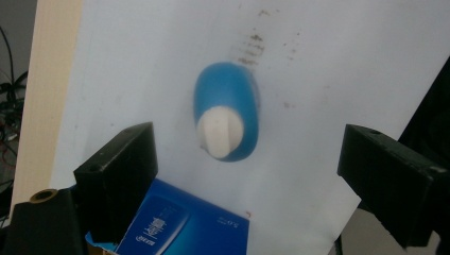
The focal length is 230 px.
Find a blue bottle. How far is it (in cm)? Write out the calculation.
Pixel: (225, 94)
Opposite edges: (194, 112), (257, 112)
Span in pixels = 257 - 194 = 63 px
Physical span ≈ 5.0 cm
Distance = focal length * physical span / span in pixels = 230 * 5.0 / 63 = 18.3 cm
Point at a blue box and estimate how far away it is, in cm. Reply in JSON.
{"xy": [180, 225], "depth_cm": 31.1}
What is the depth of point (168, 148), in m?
0.376
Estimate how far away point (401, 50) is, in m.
0.297
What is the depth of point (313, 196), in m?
0.356
